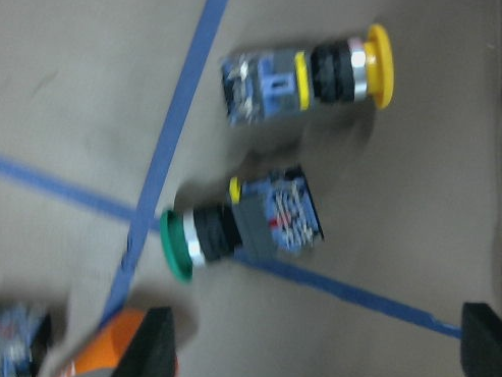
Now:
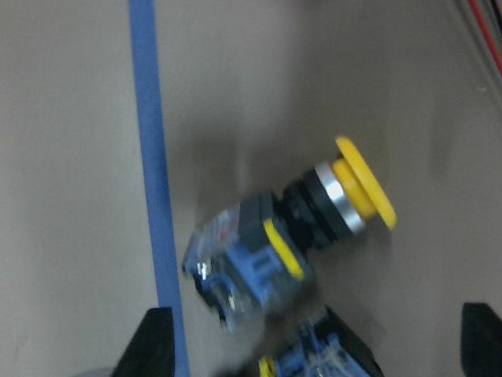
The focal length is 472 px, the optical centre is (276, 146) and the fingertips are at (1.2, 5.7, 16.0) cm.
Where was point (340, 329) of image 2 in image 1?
[305, 178]
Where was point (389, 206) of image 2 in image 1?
[391, 90]
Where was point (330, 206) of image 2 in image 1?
[349, 69]
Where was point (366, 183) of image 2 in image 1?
[384, 62]
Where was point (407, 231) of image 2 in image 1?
[386, 135]
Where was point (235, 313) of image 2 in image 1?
[241, 116]
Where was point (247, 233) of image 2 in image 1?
[279, 58]
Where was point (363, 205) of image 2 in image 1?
[373, 80]
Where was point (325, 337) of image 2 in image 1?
[292, 177]
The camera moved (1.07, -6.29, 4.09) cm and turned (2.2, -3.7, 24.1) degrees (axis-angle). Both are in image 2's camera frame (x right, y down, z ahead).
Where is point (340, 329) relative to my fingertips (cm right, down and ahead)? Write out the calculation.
Same point in image 1: (305, 178)
Lens distortion: small
Corrected for the turn = (305, 178) rotated by (-2.2, 3.7, -24.1) degrees = (349, 175)
Disparity in y = 175 - 329 = -154 px
Pixels from centre = 175 - 146 = 29 px
Depth = (focal length * move down - pixels from centre * move ahead) / disparity = (472 * (-6.29) - 29 * 4.09) / (-154) = (-2968.88 - 118.61) / (-154) = -3087.49 / (-154) = 20.0 cm
Right of the camera = (x - centre x) * depth / focal length = (340 - 276) * 20.0 / 472 = 2.7 cm
Down from the camera = (y - centre y) * depth / focal length = (329 - 146) * 20.0 / 472 = 7.8 cm
From the fingertips = (right, down, depth) - fingertips = (2.7, 7.8, 20.0) - (1.2, 5.7, 16.0) = (1.5, 2.1, 4.0) cm
Would the fingertips close on that exact spot? no
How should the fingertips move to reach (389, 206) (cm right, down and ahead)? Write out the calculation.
Same point in image 1: (391, 90)
Lens distortion: small
Corrected for the turn = (391, 90) rotated by (-2.2, 3.7, -24.1) degrees = (392, 58)
Disparity in y = 58 - 206 = -148 px
Pixels from centre = 58 - 146 = -88 px
Depth = (focal length * move down - pixels from centre * move ahead) / disparity = (472 * (-6.29) - (-88) * 4.09) / (-148) = (-2968.88 - (-359.92)) / (-148) = -2608.96 / (-148) = 17.6 cm
Right of the camera = (x - centre x) * depth / focal length = (389 - 276) * 17.6 / 472 = 4.2 cm
Down from the camera = (y - centre y) * depth / focal length = (206 - 146) * 17.6 / 472 = 2.2 cm
From the fingertips = (right, down, depth) - fingertips = (4.2, 2.2, 17.6) - (1.2, 5.7, 16.0) = (3.0, -3.5, 1.6) cm
Would the fingertips close on that exact spot? no
